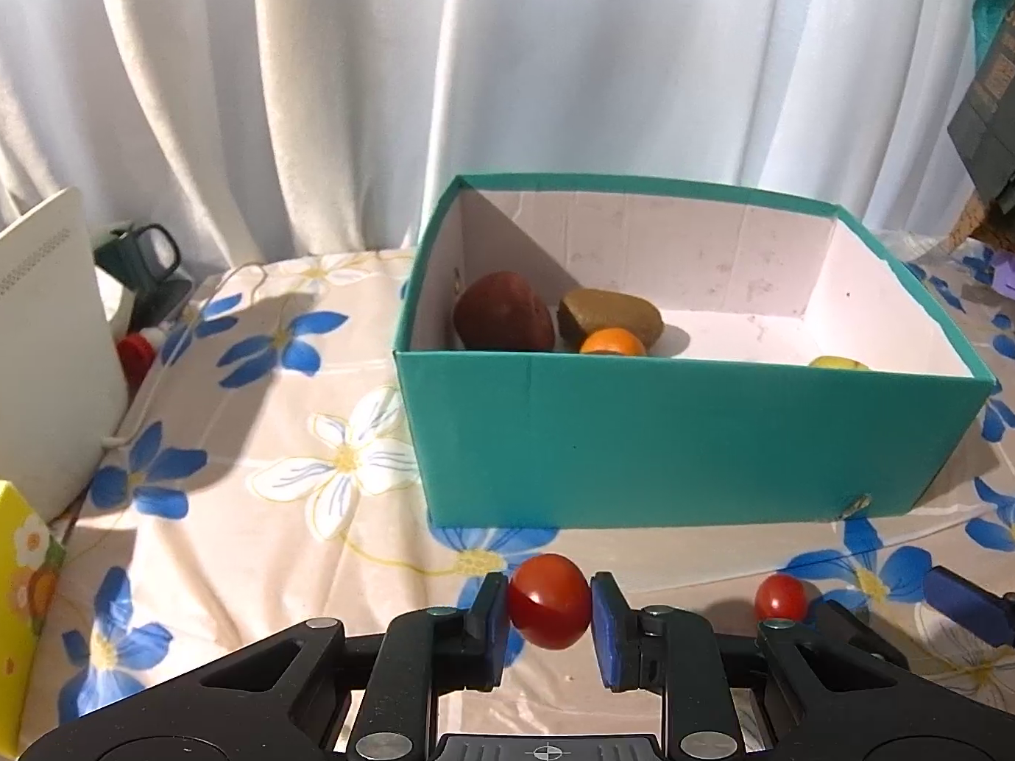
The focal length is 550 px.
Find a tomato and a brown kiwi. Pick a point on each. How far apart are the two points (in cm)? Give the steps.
Tomato: pixel (549, 609), depth: about 13.0 cm
Brown kiwi: pixel (611, 313), depth: about 34.4 cm
Difference in the image plane: about 13.5 cm
Depth difference = 34.4 - 13.0 = 21.4 cm
Distance = sqrt(difference in the image plane^2 + depth difference^2) = sqrt(13.5^2 + 21.4^2) = 25.3 cm
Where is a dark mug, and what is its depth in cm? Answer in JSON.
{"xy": [142, 255], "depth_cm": 39.4}
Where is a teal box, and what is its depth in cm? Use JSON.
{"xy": [692, 439], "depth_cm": 22.4}
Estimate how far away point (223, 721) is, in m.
0.059
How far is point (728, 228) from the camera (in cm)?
35.9
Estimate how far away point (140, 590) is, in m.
0.232
